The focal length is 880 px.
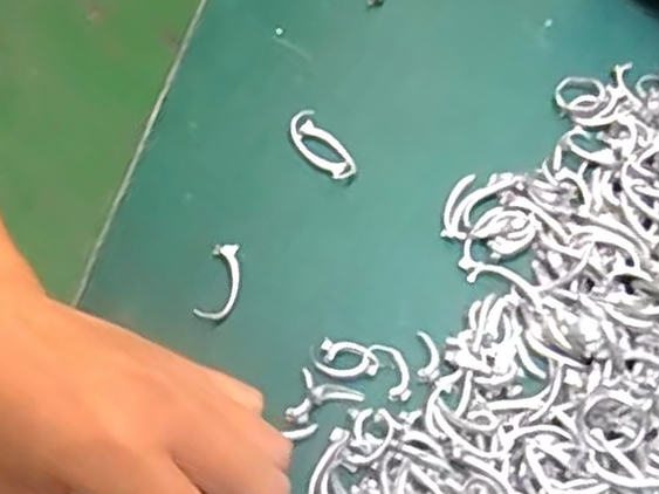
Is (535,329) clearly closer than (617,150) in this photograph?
Yes

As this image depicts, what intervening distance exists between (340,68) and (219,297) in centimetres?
11.5

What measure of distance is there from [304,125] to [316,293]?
75mm

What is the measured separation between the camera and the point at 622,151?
36.2 centimetres

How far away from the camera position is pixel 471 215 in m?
0.35

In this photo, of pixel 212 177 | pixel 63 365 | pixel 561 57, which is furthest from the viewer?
pixel 561 57

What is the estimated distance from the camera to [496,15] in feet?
1.30

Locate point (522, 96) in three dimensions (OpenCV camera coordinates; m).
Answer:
(0.084, -0.065, 0.380)

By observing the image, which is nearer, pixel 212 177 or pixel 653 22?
pixel 212 177

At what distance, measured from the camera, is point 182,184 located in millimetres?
343

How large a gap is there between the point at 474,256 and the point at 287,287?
7.4 cm

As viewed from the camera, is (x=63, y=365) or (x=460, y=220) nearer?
(x=63, y=365)

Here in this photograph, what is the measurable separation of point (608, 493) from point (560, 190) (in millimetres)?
122

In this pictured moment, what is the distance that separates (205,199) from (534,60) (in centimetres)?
15.8

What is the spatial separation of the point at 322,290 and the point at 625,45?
0.19 metres

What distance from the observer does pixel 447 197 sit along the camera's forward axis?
34.8cm

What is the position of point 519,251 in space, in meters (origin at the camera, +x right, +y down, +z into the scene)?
(0.073, 0.002, 0.340)

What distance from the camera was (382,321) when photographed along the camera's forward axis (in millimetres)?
322

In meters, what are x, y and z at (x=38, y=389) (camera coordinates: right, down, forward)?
(-0.079, 0.039, 0.241)

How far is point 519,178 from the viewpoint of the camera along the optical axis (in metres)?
0.35

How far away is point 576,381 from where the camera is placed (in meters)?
0.31

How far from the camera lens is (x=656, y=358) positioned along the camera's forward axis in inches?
11.99

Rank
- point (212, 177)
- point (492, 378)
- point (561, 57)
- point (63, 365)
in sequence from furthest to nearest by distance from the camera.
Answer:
1. point (561, 57)
2. point (212, 177)
3. point (492, 378)
4. point (63, 365)
